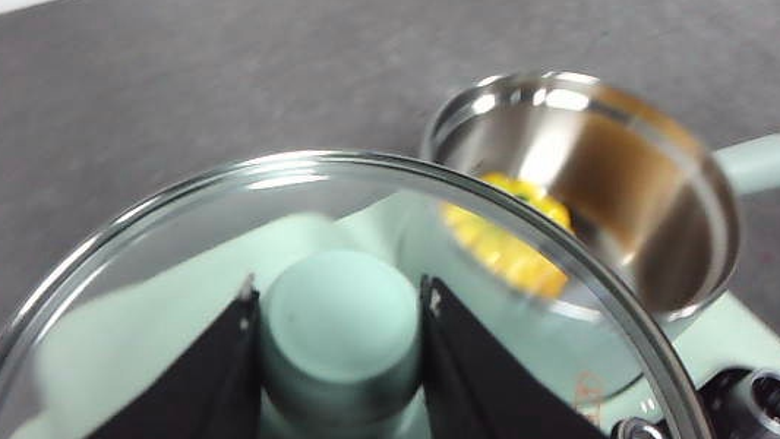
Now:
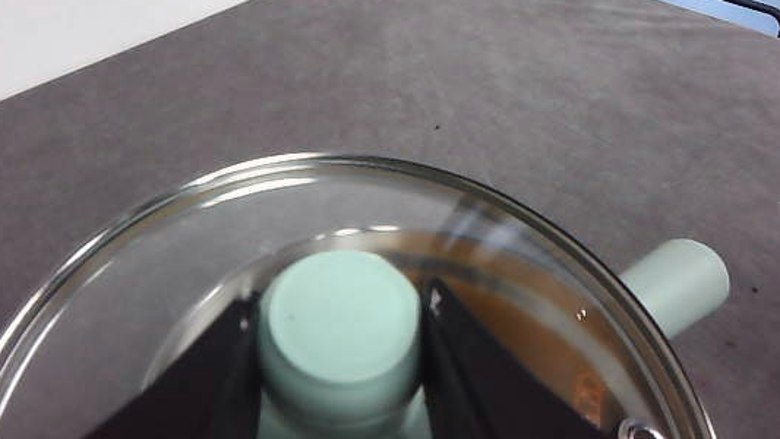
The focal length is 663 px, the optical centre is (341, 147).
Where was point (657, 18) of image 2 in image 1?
out of view
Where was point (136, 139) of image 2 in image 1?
out of view
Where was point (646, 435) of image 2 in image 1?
moved
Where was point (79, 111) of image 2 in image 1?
out of view
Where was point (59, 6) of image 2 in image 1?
out of view
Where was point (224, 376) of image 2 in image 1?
on the gripper
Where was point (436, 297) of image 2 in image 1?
on the gripper
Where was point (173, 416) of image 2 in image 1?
on the gripper
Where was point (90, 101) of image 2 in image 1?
out of view
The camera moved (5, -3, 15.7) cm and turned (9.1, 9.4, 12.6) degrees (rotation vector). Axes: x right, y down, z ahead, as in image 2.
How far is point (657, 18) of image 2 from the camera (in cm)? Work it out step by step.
Match in image 1: out of view, so can't triangulate
Depth ≈ 72.2 cm
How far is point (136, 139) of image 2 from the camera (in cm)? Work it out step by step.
Match in image 1: out of view, so can't triangulate
Depth ≈ 52.7 cm
